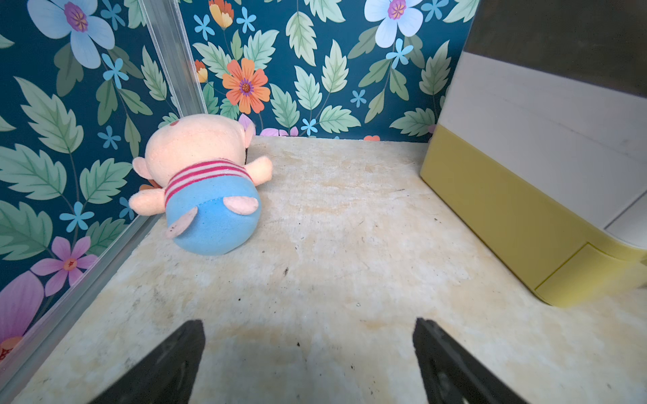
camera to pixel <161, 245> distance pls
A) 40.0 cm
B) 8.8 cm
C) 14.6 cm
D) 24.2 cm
D) 24.2 cm
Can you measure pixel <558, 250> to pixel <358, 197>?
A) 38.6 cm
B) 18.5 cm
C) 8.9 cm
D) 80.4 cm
B) 18.5 cm
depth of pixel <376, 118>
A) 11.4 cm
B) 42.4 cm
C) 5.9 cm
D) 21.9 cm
B) 42.4 cm
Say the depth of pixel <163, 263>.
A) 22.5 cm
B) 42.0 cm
A) 22.5 cm
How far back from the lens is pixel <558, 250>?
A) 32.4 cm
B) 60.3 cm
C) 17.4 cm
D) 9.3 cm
C) 17.4 cm
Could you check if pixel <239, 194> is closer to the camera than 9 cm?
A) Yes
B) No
B) No
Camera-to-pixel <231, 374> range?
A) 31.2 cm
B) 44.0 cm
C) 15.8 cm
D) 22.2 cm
C) 15.8 cm
